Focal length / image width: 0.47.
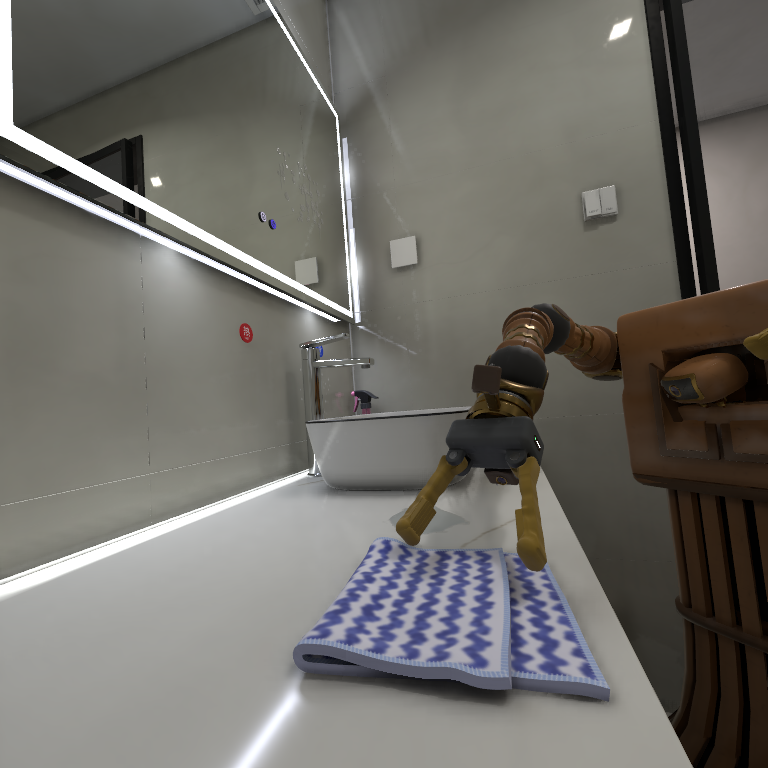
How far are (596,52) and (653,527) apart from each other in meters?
1.428

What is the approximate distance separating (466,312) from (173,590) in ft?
3.630

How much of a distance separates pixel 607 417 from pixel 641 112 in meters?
0.905

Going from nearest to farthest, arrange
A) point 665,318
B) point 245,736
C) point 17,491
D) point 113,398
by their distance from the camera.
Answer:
point 245,736 → point 17,491 → point 113,398 → point 665,318

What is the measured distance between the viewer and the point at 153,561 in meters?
0.425

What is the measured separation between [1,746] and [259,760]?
135 mm

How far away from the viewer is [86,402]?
0.491 meters

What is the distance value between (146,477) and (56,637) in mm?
303

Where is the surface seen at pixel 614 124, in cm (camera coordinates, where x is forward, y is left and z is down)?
(114.2, -69.2, -77.9)

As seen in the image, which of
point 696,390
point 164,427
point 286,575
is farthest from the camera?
point 696,390

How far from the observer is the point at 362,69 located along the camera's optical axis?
4.600 feet

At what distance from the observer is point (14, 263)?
1.415ft

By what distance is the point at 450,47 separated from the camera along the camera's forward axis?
4.278 feet

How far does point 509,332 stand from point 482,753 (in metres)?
0.481

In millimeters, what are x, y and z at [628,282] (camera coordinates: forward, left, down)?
(1116, -718, -298)

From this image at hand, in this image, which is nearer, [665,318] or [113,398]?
[113,398]

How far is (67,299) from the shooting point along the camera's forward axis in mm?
481

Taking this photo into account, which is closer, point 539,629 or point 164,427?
point 539,629

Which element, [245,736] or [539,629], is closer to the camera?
[245,736]

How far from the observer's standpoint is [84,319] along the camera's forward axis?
49.9 centimetres

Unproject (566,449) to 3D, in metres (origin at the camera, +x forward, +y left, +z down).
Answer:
(1.151, -0.553, 0.198)

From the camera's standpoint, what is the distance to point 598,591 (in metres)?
0.288

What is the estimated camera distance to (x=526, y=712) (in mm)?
183
